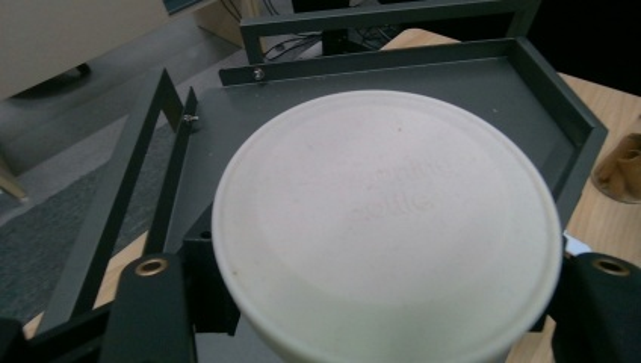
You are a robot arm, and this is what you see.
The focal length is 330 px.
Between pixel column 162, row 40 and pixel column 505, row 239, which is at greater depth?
Pixel column 162, row 40.

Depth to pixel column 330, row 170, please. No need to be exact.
8 cm.

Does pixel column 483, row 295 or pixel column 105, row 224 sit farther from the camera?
Pixel column 105, row 224.

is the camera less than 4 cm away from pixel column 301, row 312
No.

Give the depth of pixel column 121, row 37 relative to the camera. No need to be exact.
121 cm.

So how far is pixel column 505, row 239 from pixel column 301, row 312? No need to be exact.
4 cm.

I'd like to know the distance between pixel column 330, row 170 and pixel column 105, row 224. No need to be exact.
13 cm.

